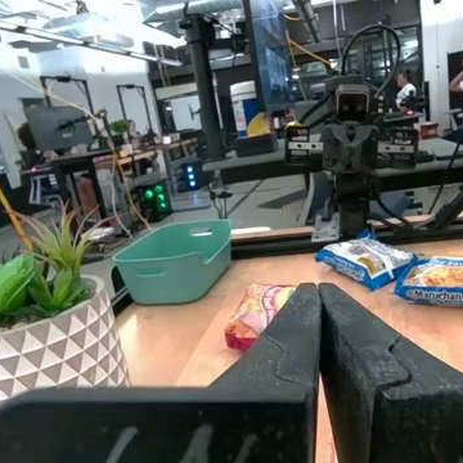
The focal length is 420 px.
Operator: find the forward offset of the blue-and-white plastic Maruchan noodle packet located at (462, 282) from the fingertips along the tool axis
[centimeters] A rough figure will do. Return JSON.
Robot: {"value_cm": 34}
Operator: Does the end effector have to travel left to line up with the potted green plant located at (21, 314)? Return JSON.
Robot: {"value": true}
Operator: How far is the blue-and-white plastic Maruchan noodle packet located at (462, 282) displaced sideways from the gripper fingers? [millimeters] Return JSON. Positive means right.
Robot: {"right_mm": 196}
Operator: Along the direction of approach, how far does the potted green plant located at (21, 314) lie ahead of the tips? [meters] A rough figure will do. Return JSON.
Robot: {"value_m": 0.19}
